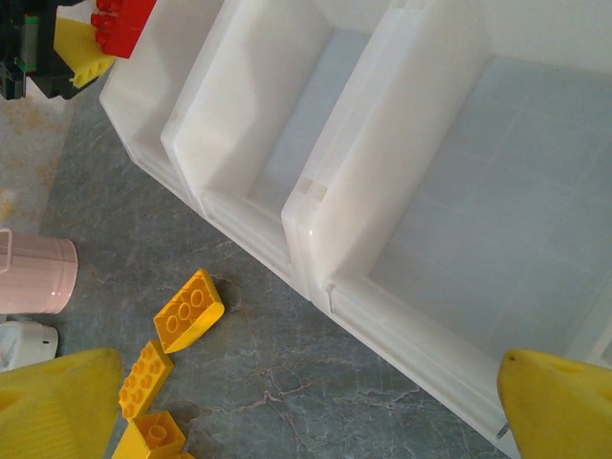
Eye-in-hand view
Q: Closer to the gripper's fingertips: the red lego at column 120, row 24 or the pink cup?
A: the red lego
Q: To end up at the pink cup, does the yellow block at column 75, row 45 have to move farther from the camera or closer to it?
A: farther
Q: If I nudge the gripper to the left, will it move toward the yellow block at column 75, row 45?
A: yes
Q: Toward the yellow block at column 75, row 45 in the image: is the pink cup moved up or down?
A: up
